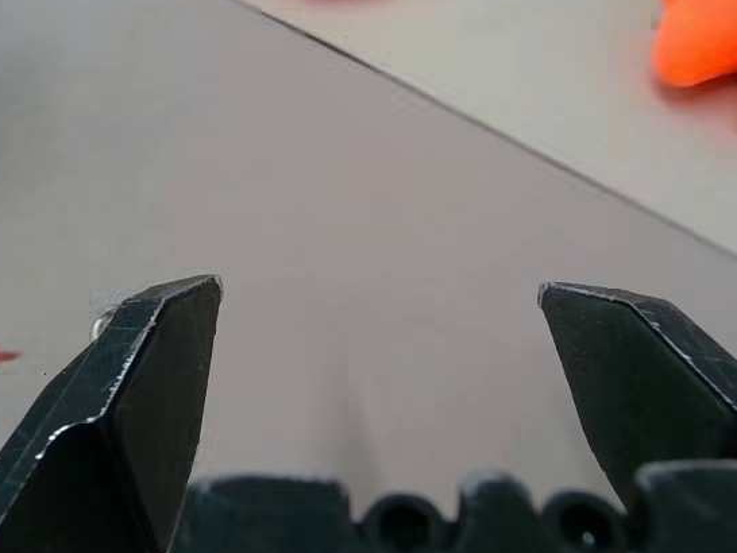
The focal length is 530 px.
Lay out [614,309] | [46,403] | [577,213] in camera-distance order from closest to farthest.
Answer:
[46,403] < [614,309] < [577,213]

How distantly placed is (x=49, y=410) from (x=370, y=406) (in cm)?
12.8

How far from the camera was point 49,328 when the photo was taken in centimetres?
19.4

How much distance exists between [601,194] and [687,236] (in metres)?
0.04

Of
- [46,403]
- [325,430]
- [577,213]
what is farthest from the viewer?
[577,213]

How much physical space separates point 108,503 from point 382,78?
0.895 ft

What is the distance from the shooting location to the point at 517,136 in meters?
0.27

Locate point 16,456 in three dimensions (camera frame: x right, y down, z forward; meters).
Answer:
(-0.036, 0.019, 0.053)

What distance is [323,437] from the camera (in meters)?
0.17

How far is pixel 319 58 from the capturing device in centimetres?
30.6

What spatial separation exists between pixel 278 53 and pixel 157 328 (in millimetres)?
279

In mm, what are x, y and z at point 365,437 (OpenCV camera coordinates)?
(-1, 51, 171)

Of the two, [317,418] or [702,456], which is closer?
[702,456]

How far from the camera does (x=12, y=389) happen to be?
0.18m

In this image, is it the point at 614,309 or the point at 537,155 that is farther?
the point at 537,155

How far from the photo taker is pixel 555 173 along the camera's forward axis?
250mm

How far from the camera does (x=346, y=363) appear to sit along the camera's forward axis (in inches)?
7.25

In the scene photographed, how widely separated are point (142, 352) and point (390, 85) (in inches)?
10.08

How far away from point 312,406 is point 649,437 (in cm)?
11.8

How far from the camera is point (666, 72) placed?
10.72 inches

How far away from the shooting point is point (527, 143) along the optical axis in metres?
0.26

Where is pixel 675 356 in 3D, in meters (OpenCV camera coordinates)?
(0.038, 0.010, 0.068)
